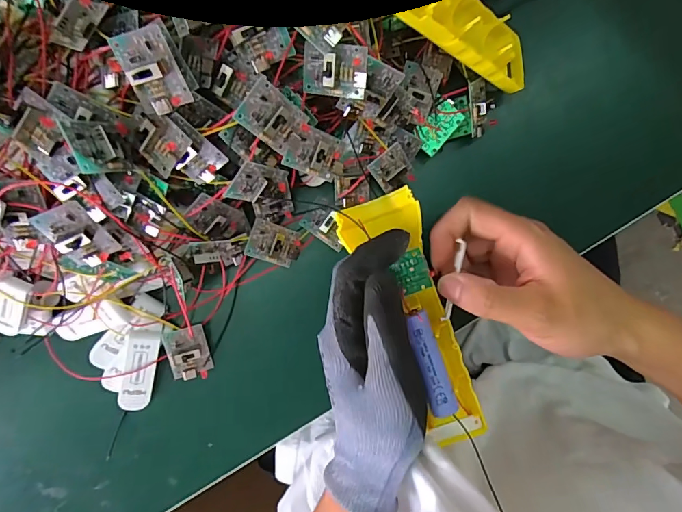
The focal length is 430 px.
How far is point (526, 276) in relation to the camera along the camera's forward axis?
24.0cm

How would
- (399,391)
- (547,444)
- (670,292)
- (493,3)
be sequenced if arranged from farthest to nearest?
(670,292)
(493,3)
(547,444)
(399,391)

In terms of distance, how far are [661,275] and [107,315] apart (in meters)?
1.231

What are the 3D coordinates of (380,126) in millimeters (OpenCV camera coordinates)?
(26, -82, 269)

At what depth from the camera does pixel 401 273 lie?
10.27 inches

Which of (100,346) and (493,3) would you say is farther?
(493,3)

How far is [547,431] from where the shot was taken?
313 mm

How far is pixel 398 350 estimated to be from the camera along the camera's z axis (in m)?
0.228

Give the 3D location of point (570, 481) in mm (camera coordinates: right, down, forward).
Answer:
(147, 144, 262)

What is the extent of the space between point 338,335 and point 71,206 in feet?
0.497

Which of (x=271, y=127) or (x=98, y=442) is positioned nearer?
(x=271, y=127)

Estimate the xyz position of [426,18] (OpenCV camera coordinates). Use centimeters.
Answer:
(4.7, -12.8, 22.8)

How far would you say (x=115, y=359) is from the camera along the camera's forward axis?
0.305 metres

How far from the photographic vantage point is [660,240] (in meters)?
1.026

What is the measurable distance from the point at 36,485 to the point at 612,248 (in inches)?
26.77

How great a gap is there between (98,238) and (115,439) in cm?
16.2

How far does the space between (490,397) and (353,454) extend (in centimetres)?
14.2

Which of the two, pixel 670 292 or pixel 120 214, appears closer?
pixel 120 214

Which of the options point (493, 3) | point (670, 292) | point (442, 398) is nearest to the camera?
point (442, 398)

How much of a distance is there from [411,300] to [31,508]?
303 mm

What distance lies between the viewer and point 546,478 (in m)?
0.266

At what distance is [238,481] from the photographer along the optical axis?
0.682 meters

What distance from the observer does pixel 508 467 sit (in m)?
0.278
